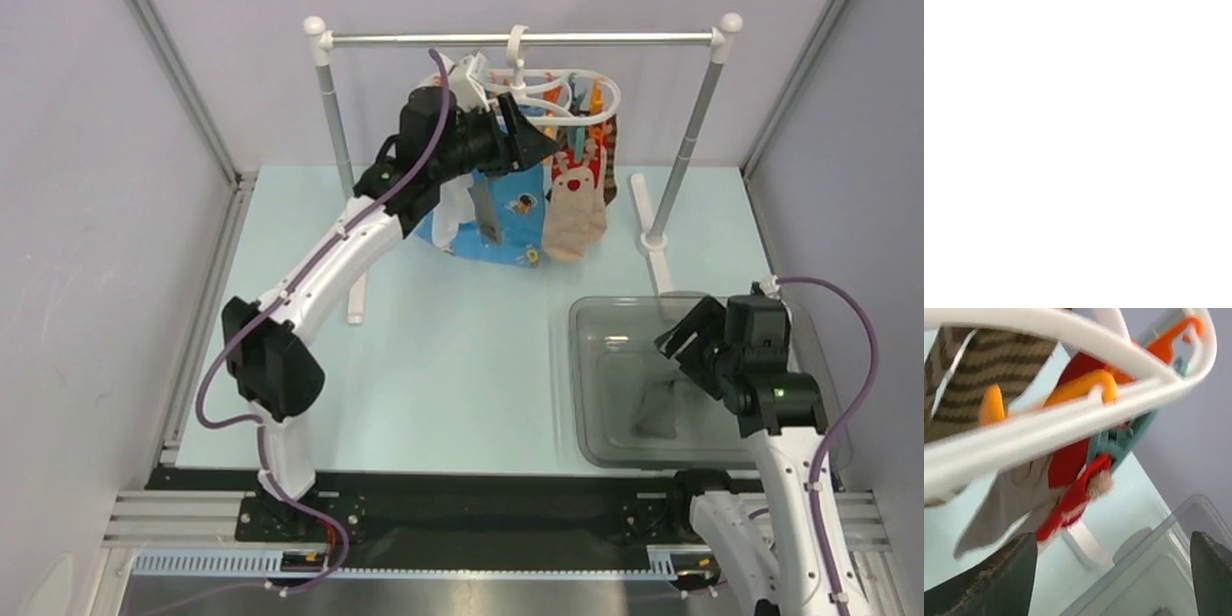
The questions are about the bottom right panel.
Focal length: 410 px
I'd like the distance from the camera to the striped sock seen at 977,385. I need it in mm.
304 mm
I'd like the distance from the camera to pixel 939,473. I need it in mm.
90 mm
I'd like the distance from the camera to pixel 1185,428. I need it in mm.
716 mm
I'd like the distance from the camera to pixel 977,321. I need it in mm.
122 mm
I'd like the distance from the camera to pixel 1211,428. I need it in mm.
684 mm
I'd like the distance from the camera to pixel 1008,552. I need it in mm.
120 mm
